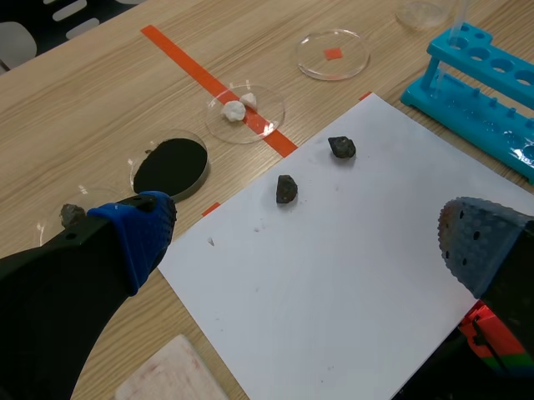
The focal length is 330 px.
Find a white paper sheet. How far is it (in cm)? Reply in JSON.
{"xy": [323, 296], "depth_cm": 26.9}
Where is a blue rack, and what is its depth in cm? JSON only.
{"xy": [494, 127], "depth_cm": 32.1}
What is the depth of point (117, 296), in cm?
8.9
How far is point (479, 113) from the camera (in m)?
0.331
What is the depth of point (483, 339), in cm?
24.1
